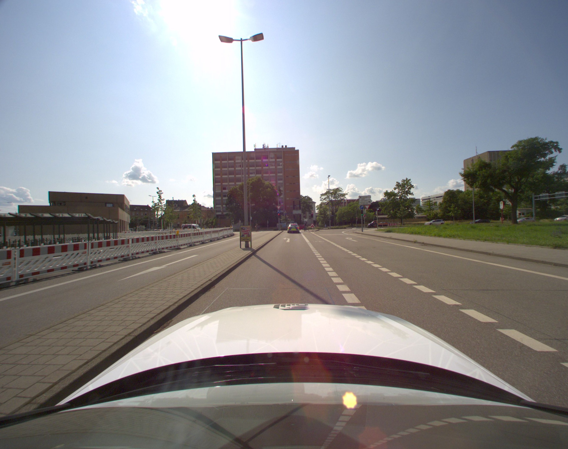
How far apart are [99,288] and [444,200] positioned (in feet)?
287

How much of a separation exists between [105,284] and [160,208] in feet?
67.0

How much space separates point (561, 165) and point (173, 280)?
100m

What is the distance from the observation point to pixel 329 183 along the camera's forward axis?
50467mm

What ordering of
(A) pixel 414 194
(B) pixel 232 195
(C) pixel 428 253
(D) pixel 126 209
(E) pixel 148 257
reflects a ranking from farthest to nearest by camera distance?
(B) pixel 232 195 → (A) pixel 414 194 → (D) pixel 126 209 → (E) pixel 148 257 → (C) pixel 428 253

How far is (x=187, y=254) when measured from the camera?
11.5 meters

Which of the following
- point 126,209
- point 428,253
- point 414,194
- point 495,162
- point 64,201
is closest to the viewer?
point 428,253

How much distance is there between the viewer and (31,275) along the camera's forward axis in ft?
21.8

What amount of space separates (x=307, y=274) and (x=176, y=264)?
538 centimetres

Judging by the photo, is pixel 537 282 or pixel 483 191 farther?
pixel 483 191

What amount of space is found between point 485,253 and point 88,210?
40221 millimetres

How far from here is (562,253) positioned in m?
8.53

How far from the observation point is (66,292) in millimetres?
5211

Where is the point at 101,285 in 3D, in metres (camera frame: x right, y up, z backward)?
(-4.95, -1.64, -5.63)

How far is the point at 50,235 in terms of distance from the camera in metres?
23.9

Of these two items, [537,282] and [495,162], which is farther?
[495,162]

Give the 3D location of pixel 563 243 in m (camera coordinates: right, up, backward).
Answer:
(12.43, -0.92, -9.57)

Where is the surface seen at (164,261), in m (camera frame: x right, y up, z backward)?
(-5.52, -1.67, -9.53)

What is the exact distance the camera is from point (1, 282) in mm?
5989

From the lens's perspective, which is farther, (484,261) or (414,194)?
(414,194)

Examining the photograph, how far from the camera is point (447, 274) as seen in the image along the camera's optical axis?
20.7 feet

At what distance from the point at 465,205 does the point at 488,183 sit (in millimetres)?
57553

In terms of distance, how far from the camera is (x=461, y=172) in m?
31.6
